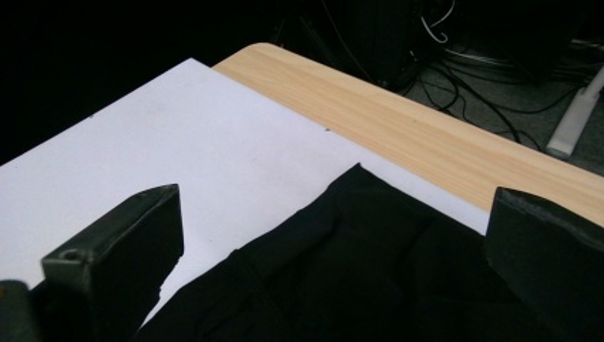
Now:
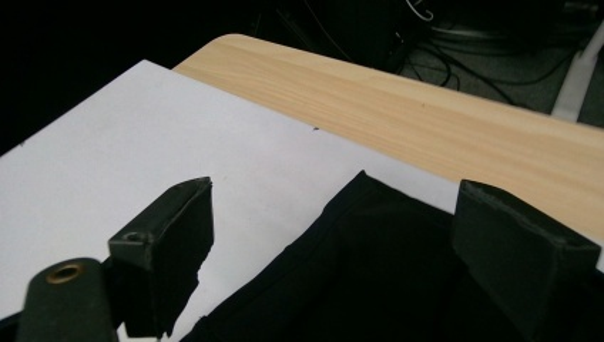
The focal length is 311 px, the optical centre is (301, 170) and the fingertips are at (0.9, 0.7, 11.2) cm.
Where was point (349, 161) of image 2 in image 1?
[350, 156]
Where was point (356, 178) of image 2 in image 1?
[353, 168]
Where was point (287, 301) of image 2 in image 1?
[295, 244]
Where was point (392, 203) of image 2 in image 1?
[377, 187]
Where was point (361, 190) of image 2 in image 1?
[355, 176]
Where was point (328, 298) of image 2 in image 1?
[324, 246]
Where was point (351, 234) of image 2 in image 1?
[345, 205]
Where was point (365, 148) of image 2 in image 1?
[363, 149]
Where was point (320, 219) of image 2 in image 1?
[324, 193]
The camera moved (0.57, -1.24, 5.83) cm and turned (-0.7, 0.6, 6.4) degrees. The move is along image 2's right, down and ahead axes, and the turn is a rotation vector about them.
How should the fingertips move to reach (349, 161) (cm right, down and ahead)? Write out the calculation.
In image 1: (350, 156)
Lens distortion: small
Without the rotation = (350, 156) rotated by (0.7, -0.6, -6.4) degrees = (345, 147)
Disparity in y = 147 − 161 = -14 px
Pixels from centre = 147 − 170 = -23 px
Depth = (focal length × move down − pixels from centre × move ahead) ÷ disparity = (311 × (-1.24) − (-23) × 5.83) ÷ (-14) = (-385.64 − (-134.09)) ÷ (-14) = -251.55 ÷ (-14) = 18.0 cm
Right of the camera = (x − centre x) × depth ÷ focal length = (349 − 301) × 18.0 ÷ 311 = 2.8 cm
Down from the camera = (y − centre y) × depth ÷ focal length = (161 − 170) × 18.0 ÷ 311 = -0.5 cm
From the fingertips = (right, down, depth) − fingertips = (2.8, -0.5, 18.0) − (0.9, 0.7, 11.2) = (1.9, -1.2, 6.8) cm
Would the fingertips close on that exact spot? no
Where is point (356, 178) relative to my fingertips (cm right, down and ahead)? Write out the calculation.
In image 1: (353, 168)
Lens distortion: small
Without the rotation = (353, 168) rotated by (0.7, -0.6, -6.4) degrees = (349, 159)
Disparity in y = 159 − 178 = -19 px
Pixels from centre = 159 − 170 = -11 px
Depth = (focal length × move down − pixels from centre × move ahead) ÷ disparity = (311 × (-1.24) − (-11) × 5.83) ÷ (-19) = (-385.64 − (-64.13)) ÷ (-19) = -321.51 ÷ (-19) = 16.9 cm
Right of the camera = (x − centre x) × depth ÷ focal length = (356 − 301) × 16.9 ÷ 311 = 3.0 cm
Down from the camera = (y − centre y) × depth ÷ focal length = (178 − 170) × 16.9 ÷ 311 = 0.4 cm
From the fingertips = (right, down, depth) − fingertips = (3.0, 0.4, 16.9) − (0.9, 0.7, 11.2) = (2.1, -0.3, 5.7) cm
Would the fingertips close on that exact spot? no
